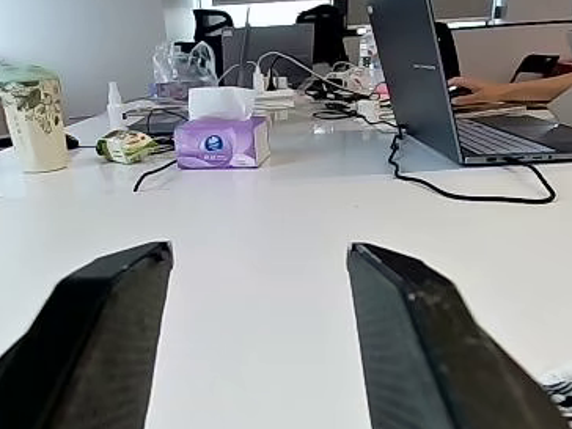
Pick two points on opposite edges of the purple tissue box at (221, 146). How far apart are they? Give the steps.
Actual span ≈ 6.5 cm
Endpoints: (220, 120), (223, 167)
Apparent span = √((223 − 220)² + (167 − 120)²) = 47 px
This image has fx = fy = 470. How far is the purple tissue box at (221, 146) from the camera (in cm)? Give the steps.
Distance = focal length × actual span / apparent span = 470 × 6.5 / 47 = 65.0 cm
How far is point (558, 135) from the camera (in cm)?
72.6
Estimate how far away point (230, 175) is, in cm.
65.0
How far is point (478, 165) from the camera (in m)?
0.625
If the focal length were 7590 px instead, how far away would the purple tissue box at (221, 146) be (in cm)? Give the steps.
Distance = focal length × actual span / apparent span = 7590 × 6.5 / 47 = 1049.7 cm
